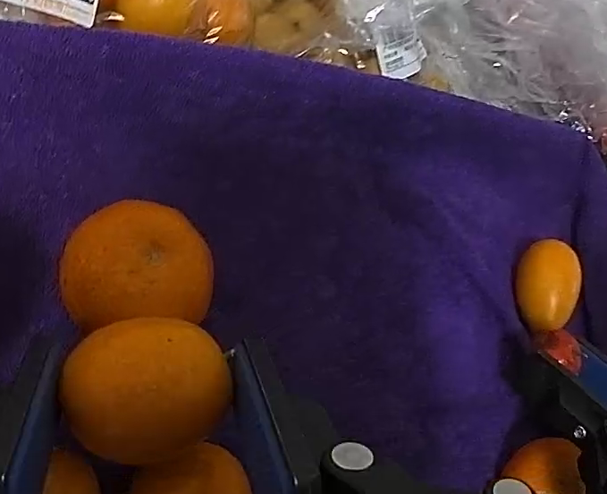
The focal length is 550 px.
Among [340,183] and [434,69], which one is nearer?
[340,183]

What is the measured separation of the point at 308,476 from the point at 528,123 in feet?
0.76

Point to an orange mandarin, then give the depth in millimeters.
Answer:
(145, 398), 99 millimeters

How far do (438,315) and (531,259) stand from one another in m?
0.06

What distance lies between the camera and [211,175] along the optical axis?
182mm

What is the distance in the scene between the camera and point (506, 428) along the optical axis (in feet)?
0.68

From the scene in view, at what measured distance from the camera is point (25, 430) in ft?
0.25

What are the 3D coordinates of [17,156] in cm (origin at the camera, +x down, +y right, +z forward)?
(-2.6, -8.1, 14.1)

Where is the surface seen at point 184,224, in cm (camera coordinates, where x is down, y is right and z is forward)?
(-0.6, -3.1, 14.0)

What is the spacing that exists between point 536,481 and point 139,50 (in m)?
0.20

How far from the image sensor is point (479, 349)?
0.22 meters

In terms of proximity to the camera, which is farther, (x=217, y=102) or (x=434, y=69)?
(x=434, y=69)

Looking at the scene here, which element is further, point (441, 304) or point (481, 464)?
point (441, 304)

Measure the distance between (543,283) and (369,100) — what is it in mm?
109

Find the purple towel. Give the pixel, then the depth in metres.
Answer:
(335,166), 0.213 metres

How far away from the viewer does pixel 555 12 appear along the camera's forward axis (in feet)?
0.74

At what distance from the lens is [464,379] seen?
0.675 feet

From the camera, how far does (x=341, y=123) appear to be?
20.6cm

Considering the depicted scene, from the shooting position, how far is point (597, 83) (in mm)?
272
